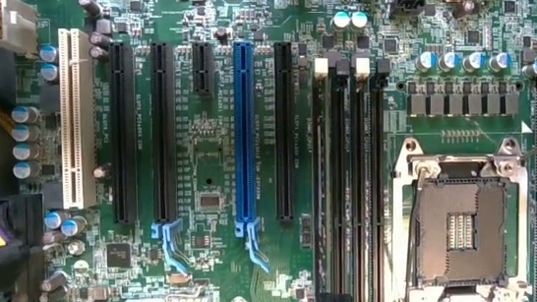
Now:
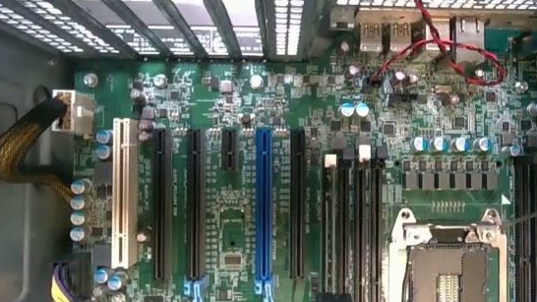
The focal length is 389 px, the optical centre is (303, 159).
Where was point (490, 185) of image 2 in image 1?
[509, 109]
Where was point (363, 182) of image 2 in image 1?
[361, 107]
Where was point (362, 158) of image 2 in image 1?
[360, 74]
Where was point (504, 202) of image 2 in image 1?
[524, 130]
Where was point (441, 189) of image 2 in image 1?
[451, 115]
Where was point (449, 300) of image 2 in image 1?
[462, 243]
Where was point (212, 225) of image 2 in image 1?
[185, 160]
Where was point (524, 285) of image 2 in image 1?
out of view
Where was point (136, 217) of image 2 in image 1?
[93, 151]
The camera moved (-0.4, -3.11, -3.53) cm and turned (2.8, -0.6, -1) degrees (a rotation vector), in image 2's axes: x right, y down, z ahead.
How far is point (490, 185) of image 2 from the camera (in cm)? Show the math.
Match in image 1: (509, 109)
Lens distortion: small
Corrected for the turn = (509, 109) rotated by (-2.8, 0.6, 1) degrees = (514, 132)
Shift in y = 132 − 185 = -53 px
Pixels from centre = 132 − 159 = -27 px
Depth = (focal length × move down − pixels from centre × move ahead) ÷ shift = (389 × (-3.11) − (-27) × (-3.53)) ÷ (-53) = (-1209.79 − 95.31) ÷ (-53) = -1305.1 ÷ (-53) = 24.6 cm
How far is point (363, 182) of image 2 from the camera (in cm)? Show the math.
Match in image 1: (361, 107)
Lens distortion: small
Corrected for the turn = (361, 107) rotated by (-2.8, 0.6, 1) degrees = (366, 127)
Shift in y = 127 − 182 = -55 px
Pixels from centre = 127 − 159 = -32 px
Depth = (focal length × move down − pixels from centre × move ahead) ÷ shift = (389 × (-3.11) − (-32) × (-3.53)) ÷ (-55) = (-1209.79 − 112.96) ÷ (-55) = -1322.75 ÷ (-55) = 24.1 cm
